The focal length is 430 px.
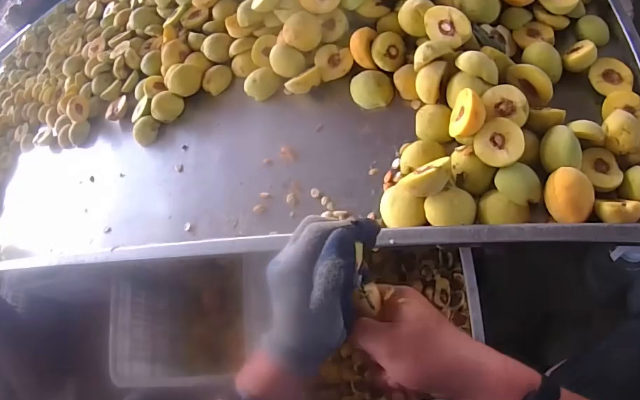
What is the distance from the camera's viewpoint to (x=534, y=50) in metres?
0.511

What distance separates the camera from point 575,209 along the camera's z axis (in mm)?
409

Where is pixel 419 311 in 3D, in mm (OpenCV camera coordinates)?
(82, 87, 333)

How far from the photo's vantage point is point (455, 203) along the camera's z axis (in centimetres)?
49.2

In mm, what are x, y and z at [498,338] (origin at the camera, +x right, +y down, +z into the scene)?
(313, 226, 670)

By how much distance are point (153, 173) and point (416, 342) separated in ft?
1.847

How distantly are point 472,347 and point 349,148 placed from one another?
0.347m

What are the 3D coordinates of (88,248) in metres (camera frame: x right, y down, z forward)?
(-0.436, 0.075, 0.727)

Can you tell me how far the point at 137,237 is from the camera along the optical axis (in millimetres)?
677

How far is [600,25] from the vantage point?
1.690 feet

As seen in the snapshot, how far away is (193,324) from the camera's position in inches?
37.20

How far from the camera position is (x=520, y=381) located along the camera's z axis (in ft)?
0.935

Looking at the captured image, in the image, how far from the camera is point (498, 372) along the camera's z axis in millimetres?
290

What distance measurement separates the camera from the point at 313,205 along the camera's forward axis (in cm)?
57.2
